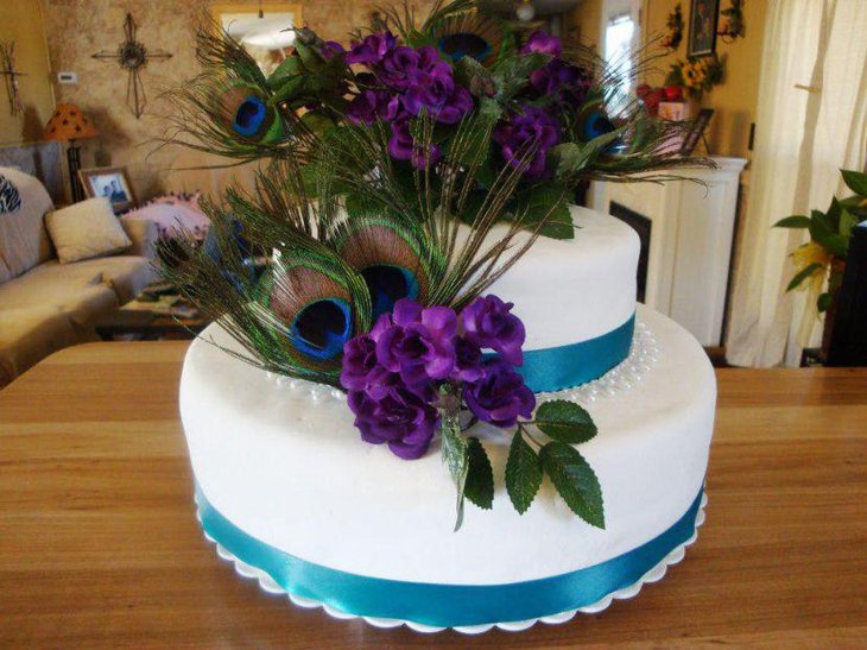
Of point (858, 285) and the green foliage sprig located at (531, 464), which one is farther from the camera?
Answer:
Point (858, 285).
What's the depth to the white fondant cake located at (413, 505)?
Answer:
0.629 metres.
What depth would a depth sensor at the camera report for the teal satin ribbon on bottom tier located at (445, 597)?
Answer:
0.642 metres.
